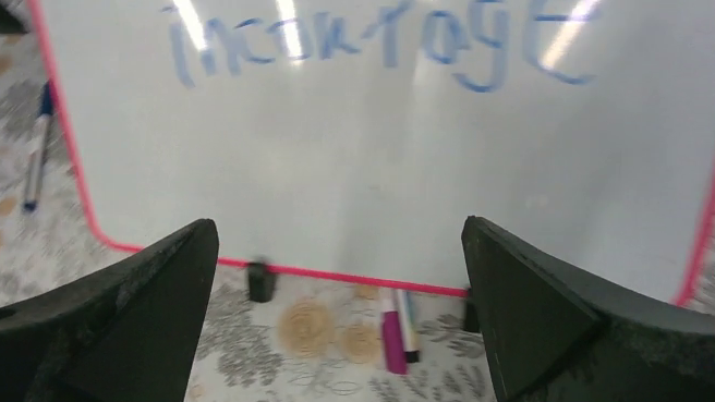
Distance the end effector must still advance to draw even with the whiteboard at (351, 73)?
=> Roughly 13.5cm.
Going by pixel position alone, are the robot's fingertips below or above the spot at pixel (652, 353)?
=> Above.
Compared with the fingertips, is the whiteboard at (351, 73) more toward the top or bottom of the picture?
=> Top.
